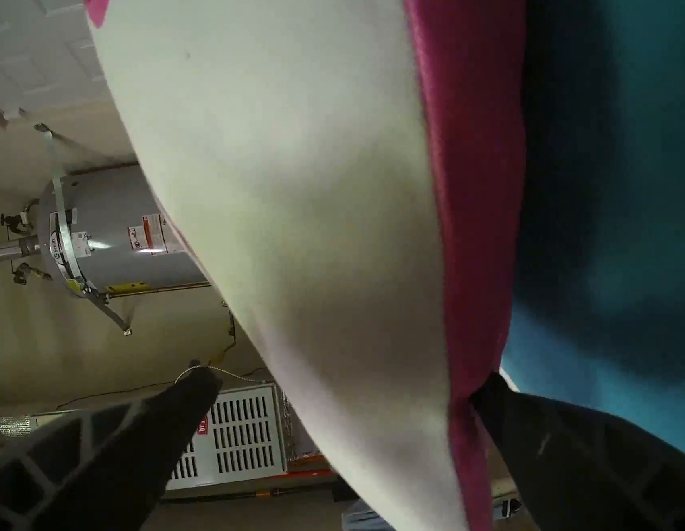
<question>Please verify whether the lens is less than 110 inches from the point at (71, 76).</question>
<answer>yes</answer>
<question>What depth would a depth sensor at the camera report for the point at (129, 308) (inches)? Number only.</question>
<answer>85.8</answer>
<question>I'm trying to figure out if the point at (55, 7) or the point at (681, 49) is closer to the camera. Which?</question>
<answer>point at (681, 49)</answer>
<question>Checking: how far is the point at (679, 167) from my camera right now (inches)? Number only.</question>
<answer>3.6</answer>
